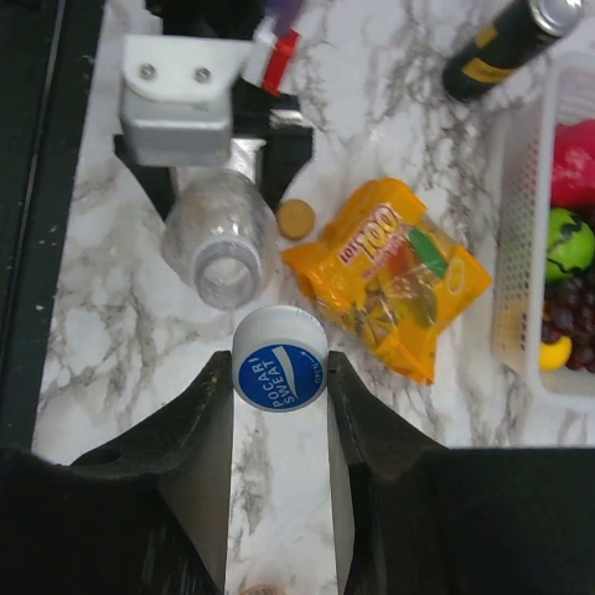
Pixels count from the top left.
1. Suppose a light puff of air blows the white cap at (279, 353) slightly toward the camera's left. Do the white cap at (279, 353) and the snack pouch end up further apart or closer together?
further apart
2. Would a sideways shift to the camera's left take the gripper away from or toward the snack pouch?
away from
3. Which word wrongly describes where the bottle at (527, 25) is relative to the white cap at (279, 353), left or right?
left
4. Suppose a haze effect is added that grows stronger toward the bottom of the picture; which of the snack pouch or the bottle at (527, 25) looks hazier?
the snack pouch
5. A card covers exactly one half of the image, right or left. Which half must it be if the bottle at (527, 25) is hidden?
right
6. Were the photo printed and hung upside down on a wall, which of the snack pouch or the bottle at (527, 25) would be seen nearer the ceiling?
the snack pouch
